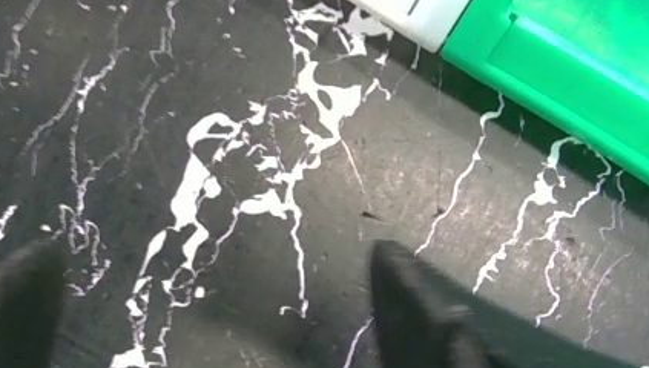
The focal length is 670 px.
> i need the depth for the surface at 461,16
The camera is 23.9 centimeters from the surface at 461,16.
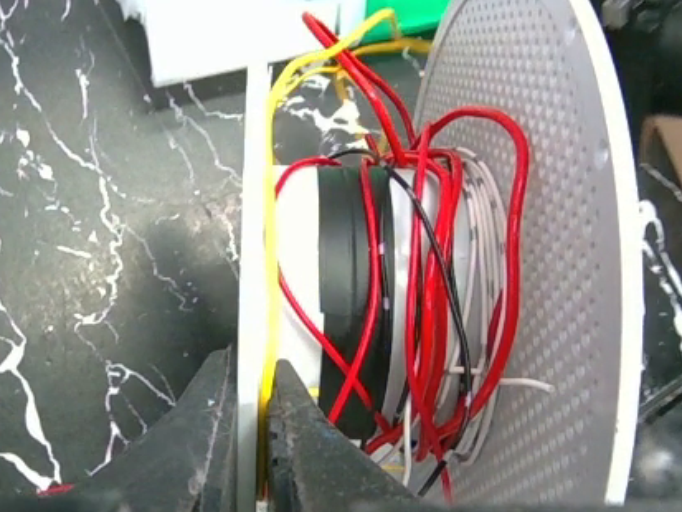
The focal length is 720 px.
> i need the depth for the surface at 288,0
The camera is 42.7 centimeters from the surface at 288,0.
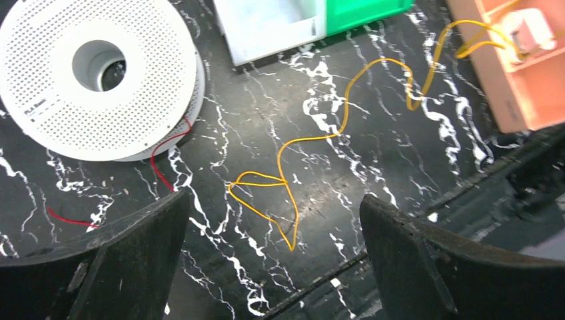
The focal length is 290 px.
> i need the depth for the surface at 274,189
The camera is 38.2 centimeters from the surface at 274,189.
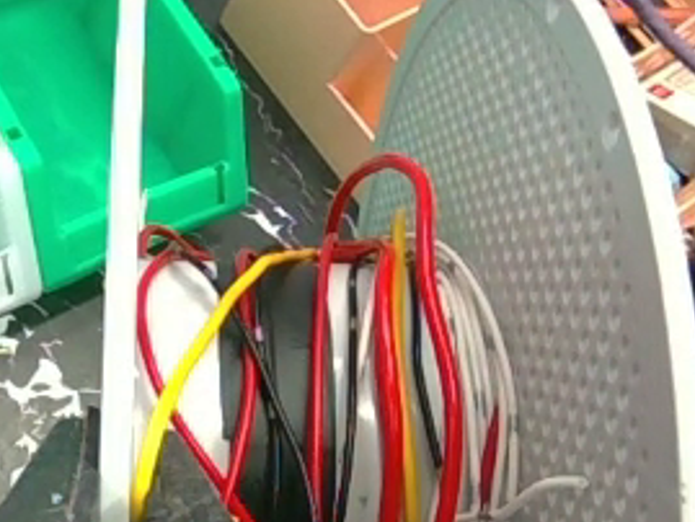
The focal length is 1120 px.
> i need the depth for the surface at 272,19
The camera is 62.4 centimeters from the surface at 272,19.
